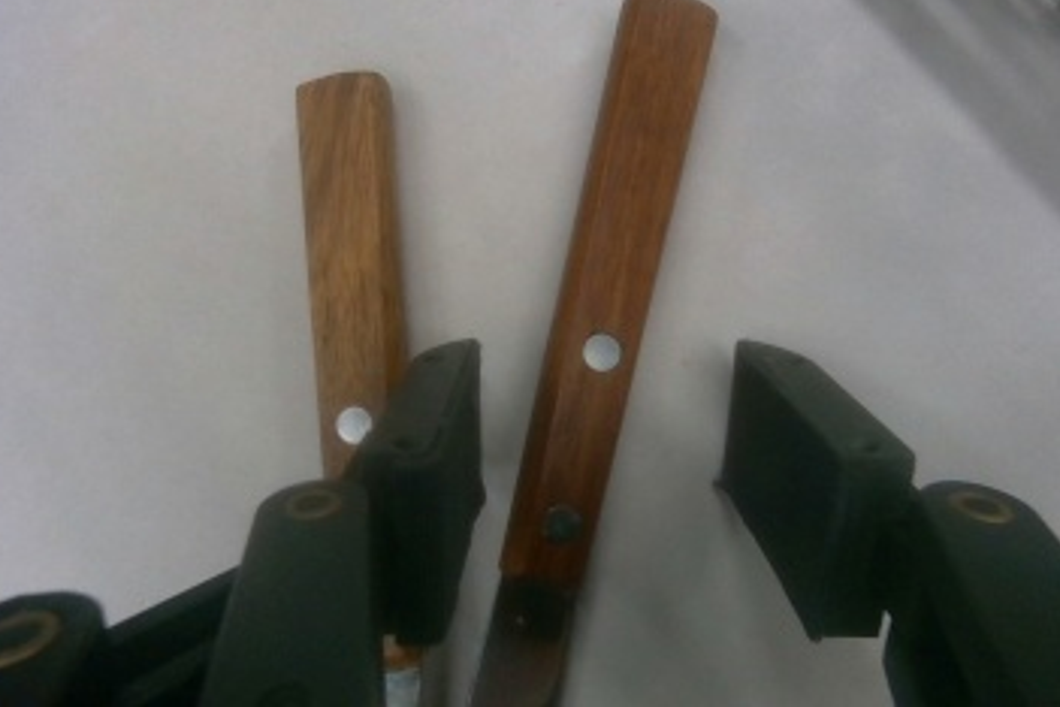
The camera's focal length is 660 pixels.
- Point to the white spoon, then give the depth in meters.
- no white spoon visible
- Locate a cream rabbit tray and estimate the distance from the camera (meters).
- not found
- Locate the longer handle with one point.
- (608, 300)
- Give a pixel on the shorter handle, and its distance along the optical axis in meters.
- (351, 255), 0.108 m
